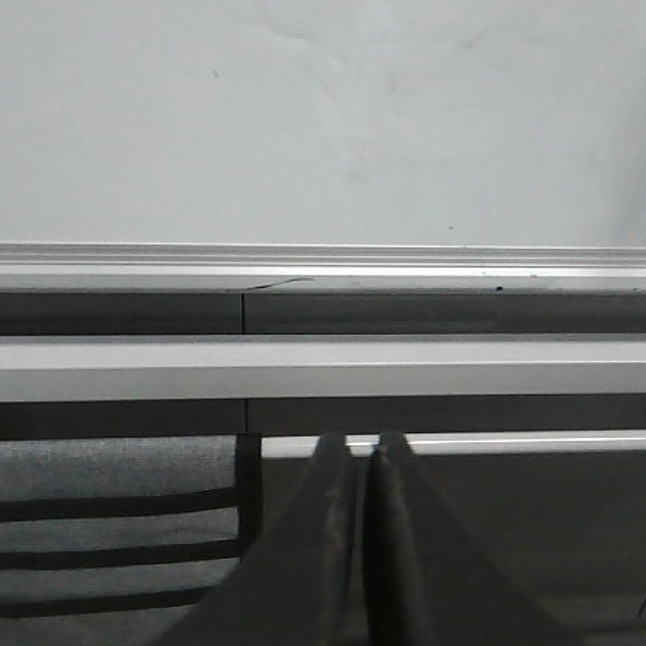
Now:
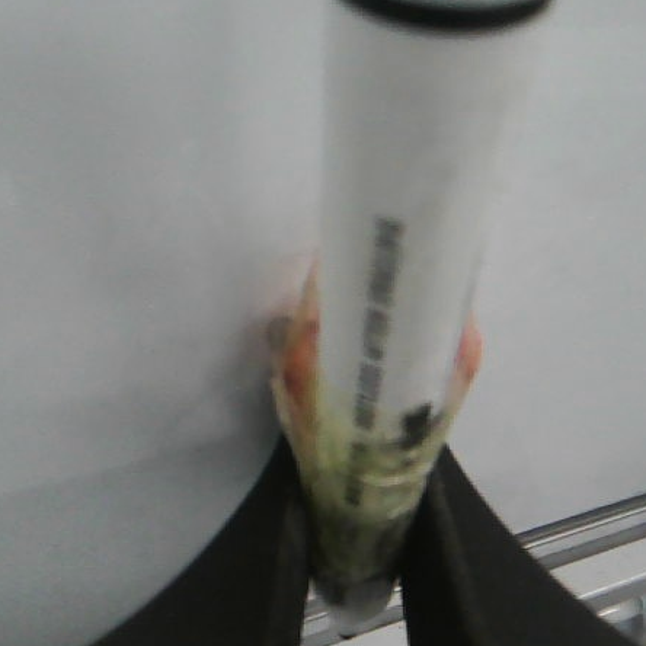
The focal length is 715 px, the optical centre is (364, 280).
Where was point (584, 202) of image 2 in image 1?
out of view
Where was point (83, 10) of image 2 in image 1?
out of view
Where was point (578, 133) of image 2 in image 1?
out of view
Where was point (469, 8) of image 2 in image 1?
out of view
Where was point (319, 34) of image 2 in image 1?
out of view
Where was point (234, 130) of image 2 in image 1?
out of view
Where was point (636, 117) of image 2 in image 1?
out of view
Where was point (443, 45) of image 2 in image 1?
out of view
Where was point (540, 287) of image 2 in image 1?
out of view
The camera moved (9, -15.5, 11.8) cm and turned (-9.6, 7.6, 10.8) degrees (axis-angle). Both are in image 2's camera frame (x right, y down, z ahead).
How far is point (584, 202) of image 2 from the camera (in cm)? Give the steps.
In image 1: out of view, so can't triangulate
Depth by eye ≈ 10.7 cm
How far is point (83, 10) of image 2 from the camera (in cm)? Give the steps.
In image 1: out of view, so can't triangulate
Depth by eye ≈ 6.7 cm
